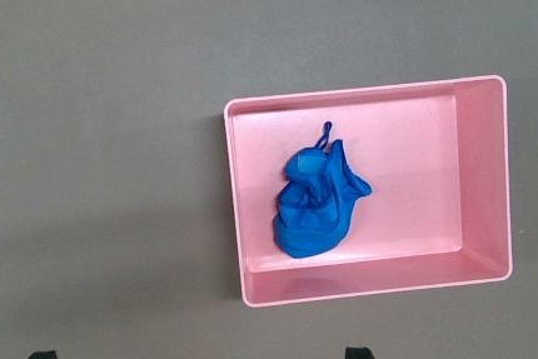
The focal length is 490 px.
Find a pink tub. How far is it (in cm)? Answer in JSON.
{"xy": [369, 289], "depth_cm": 58.2}
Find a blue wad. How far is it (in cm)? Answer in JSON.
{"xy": [317, 202], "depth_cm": 62.6}
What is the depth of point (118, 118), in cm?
63.0
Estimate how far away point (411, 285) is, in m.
0.583
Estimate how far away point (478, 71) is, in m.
0.630
